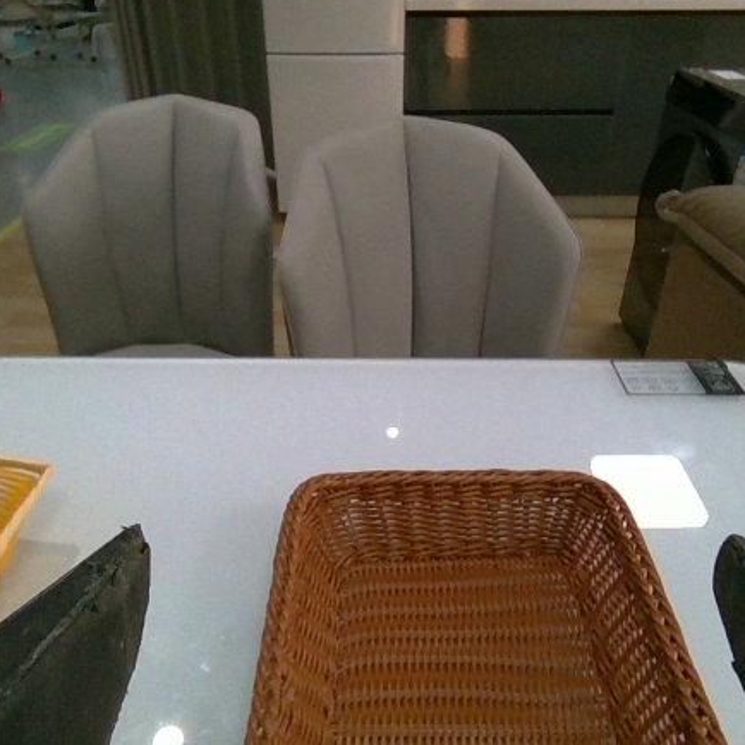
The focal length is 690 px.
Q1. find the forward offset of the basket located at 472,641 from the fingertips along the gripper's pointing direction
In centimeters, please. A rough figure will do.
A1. 25 cm

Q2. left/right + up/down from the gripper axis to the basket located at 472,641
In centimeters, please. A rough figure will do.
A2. 6 cm to the right, 31 cm down

